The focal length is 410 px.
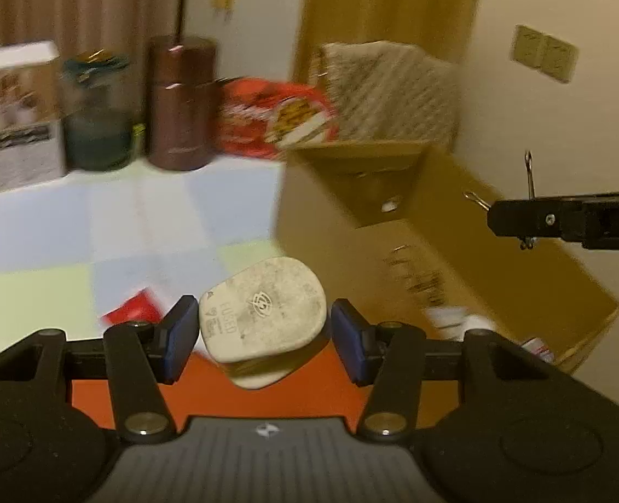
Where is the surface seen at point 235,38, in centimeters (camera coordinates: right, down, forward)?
(-17.7, -52.6, 90.6)

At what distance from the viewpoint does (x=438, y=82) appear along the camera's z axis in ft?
2.781

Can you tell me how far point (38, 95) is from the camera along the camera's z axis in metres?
0.416

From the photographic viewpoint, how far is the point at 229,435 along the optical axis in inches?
2.39

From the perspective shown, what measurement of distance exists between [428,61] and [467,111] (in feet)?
0.758

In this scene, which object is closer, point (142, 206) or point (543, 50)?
point (142, 206)

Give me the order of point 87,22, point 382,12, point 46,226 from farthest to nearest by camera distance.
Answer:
point 87,22 → point 382,12 → point 46,226

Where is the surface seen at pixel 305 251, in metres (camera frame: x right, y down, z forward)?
(-0.005, 0.000, 0.426)

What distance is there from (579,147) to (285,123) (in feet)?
2.123

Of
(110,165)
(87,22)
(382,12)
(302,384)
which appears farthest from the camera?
(87,22)

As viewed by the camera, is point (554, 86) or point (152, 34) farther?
point (152, 34)

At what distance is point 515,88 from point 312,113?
0.558 m

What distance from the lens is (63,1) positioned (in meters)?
0.964

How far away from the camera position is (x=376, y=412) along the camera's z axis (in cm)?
6.9

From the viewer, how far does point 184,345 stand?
0.396 feet

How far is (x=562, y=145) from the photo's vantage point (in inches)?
30.59

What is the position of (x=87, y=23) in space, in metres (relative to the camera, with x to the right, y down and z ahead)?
(-0.725, -0.747, 1.059)

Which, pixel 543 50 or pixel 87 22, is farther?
pixel 87 22

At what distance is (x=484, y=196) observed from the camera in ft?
1.488

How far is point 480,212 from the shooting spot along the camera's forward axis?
1.527 ft

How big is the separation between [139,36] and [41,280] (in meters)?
1.227

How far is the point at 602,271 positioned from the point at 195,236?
0.843 m

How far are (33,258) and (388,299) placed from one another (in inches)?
14.89
